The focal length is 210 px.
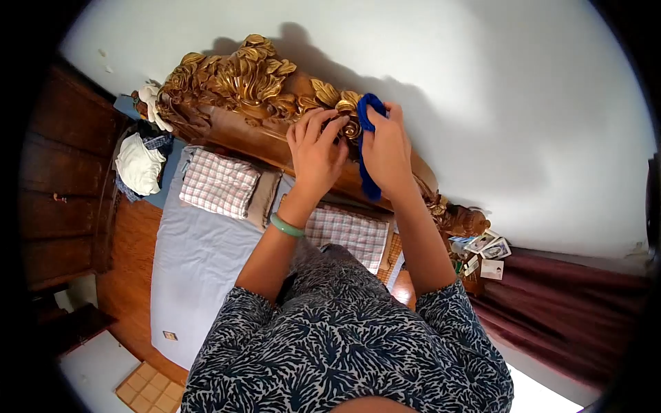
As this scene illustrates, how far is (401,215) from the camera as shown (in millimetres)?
294

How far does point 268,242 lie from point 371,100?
28.6cm

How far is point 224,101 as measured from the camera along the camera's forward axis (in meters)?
0.408

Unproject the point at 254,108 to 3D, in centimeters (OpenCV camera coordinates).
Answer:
(-16.6, -18.9, 35.4)

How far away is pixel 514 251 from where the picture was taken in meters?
1.314

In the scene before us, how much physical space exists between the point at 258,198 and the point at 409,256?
104.6cm

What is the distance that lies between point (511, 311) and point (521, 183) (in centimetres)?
104.6

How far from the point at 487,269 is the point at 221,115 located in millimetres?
2116

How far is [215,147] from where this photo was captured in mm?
1251

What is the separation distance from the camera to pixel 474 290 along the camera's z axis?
133.5 cm

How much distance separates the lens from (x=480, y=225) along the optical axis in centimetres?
82.1

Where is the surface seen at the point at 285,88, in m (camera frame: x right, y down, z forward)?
(-0.090, -0.194, 0.301)

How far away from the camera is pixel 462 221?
0.924m

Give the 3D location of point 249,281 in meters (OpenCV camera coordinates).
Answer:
(-0.158, 0.130, 0.327)

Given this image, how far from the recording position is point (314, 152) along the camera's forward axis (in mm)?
302

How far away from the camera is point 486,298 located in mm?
1254
